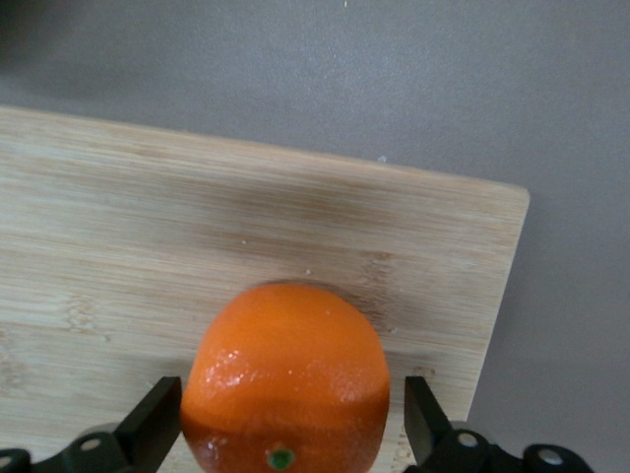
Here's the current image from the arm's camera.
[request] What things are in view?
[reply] Orange, wooden board, grey surface, black gripper fingers
[request] Which one's further back, the surface at (218, 157) or the surface at (605, 375)? Return JSON.
[reply] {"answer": "surface at (605, 375)"}
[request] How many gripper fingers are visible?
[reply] Two
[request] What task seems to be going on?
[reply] Gripping a piece of fruit
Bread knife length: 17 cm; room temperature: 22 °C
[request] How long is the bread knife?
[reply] The bread knife is 17 cm long.
[request] Say which is nearer to the lens: the orange at (286, 360) or the surface at (328, 25). Return JSON.
[reply] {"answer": "orange at (286, 360)"}
[request] quick q: the surface at (371, 102) farther from cam than the surface at (370, 428)? Return JSON.
[reply] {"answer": true}
[request] I want to know how far the surface at (595, 201) is from the orange at (286, 360). I need it in mm. Return JSON.
[reply] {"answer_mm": 150}
